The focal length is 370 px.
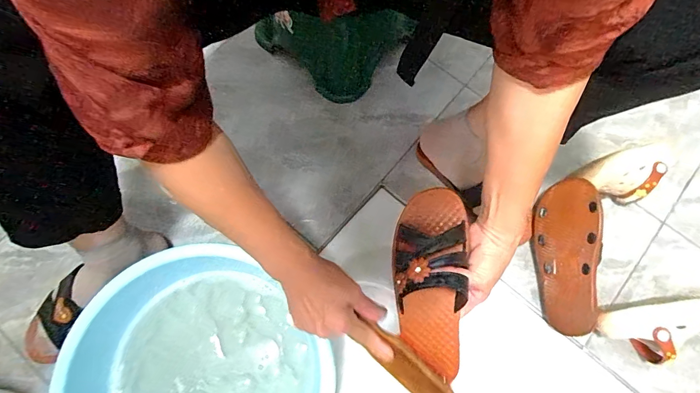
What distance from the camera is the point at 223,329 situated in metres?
0.523

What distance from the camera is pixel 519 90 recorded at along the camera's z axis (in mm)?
341

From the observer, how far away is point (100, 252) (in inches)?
18.74

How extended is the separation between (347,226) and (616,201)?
451mm

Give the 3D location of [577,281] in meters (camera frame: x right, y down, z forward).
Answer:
(0.326, 0.122, 0.530)

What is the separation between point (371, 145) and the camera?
2.168 feet

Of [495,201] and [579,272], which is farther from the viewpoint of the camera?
[579,272]

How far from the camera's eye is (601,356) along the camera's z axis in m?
0.560

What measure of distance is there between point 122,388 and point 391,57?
0.654m

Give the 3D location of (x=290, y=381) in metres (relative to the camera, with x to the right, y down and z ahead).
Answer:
(-0.084, 0.260, 0.517)

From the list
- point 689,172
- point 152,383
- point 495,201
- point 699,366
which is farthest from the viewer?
point 689,172

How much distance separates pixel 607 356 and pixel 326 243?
46.2 cm

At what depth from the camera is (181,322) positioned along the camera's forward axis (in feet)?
1.722

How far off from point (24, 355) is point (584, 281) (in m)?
0.822

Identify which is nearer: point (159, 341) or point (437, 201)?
point (437, 201)

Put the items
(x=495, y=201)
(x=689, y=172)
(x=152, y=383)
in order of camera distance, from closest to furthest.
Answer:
(x=495, y=201) → (x=152, y=383) → (x=689, y=172)

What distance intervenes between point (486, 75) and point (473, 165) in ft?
0.733

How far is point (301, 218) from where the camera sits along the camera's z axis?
61.9 cm

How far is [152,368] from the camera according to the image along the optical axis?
50.2 centimetres

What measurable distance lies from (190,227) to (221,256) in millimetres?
130

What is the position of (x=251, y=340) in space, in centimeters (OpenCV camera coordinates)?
(-14.0, 20.6, 52.6)

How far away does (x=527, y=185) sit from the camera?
379mm

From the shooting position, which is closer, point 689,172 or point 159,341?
point 159,341
